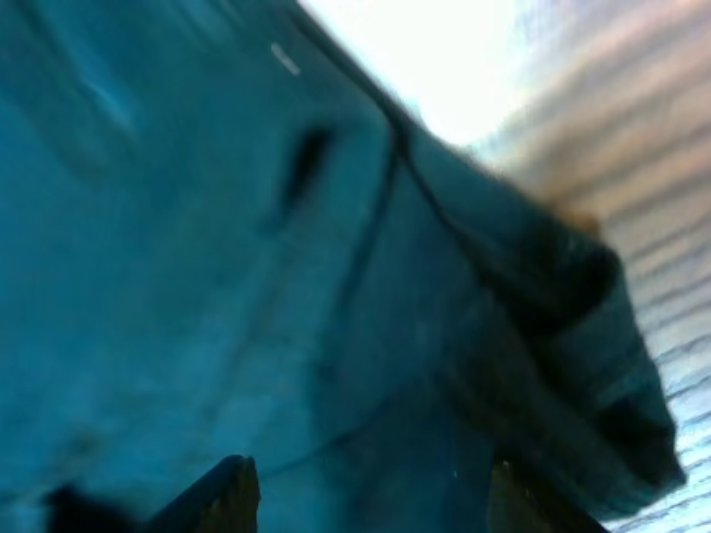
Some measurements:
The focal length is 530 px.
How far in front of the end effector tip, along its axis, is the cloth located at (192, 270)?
about 0.052 meters

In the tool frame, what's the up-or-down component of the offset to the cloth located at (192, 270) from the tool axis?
0.021 meters up

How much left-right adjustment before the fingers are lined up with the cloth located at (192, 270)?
0.045 meters left

